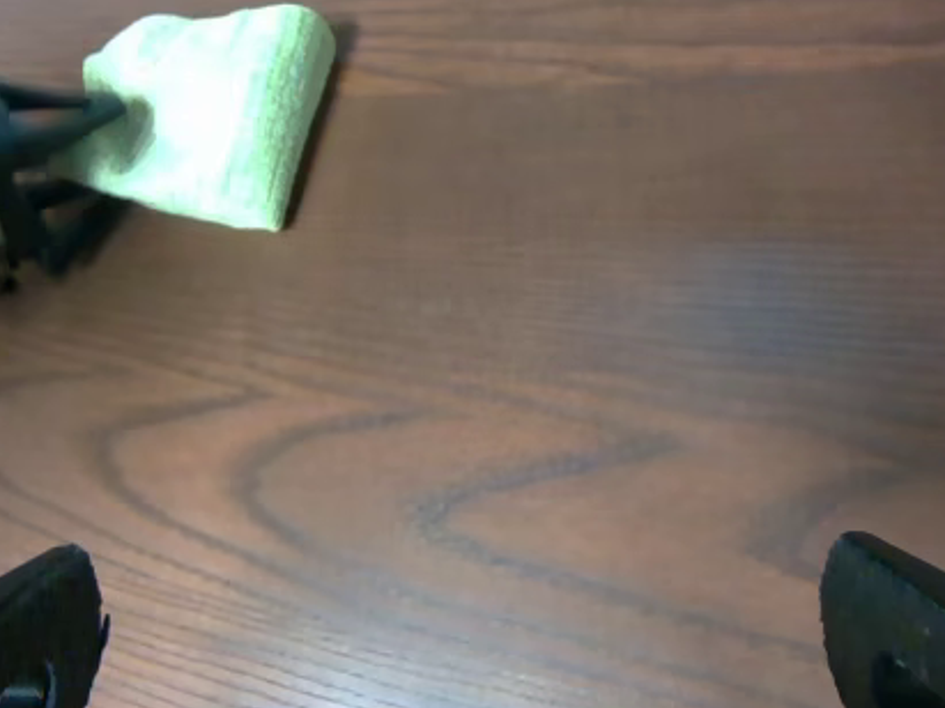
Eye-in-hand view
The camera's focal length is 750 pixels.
Where does the green cloth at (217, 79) lie vertically with respect to the gripper's line of approach, according to the wrist camera (inches)? A rough figure will do. Answer: Nudge it 1 inch up.
How much approach distance remains between the fingertips and the green cloth (inches)? A rough figure will do. Answer: Roughly 14 inches ahead of the tips.
Side offset from my fingertips to the green cloth (inches)? A rough figure will do. Answer: About 5 inches to the left, I think.
